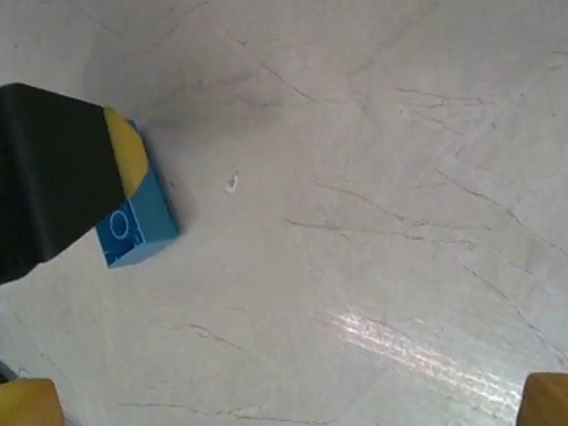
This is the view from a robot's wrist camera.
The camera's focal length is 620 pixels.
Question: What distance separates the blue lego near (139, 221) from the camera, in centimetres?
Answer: 27.7

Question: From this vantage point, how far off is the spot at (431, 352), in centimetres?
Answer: 21.9

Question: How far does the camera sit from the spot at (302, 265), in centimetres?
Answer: 25.1

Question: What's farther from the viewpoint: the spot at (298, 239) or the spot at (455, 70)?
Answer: spot at (298, 239)

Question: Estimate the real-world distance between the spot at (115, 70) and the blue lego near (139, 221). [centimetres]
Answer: 8.8

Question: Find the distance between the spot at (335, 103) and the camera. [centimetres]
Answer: 23.4

